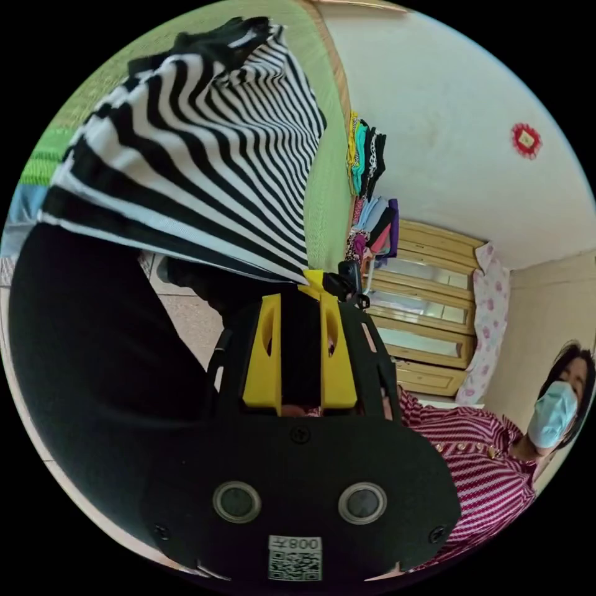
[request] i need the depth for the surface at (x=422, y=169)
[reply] About 3.1 feet
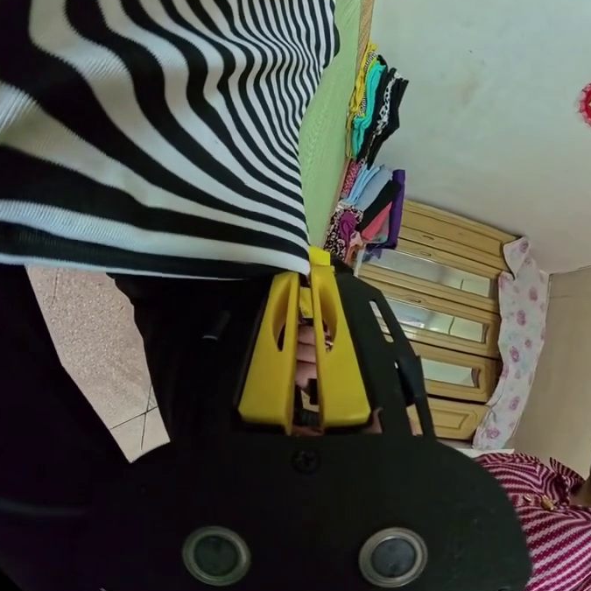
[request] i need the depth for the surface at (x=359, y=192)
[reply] About 4.7 feet
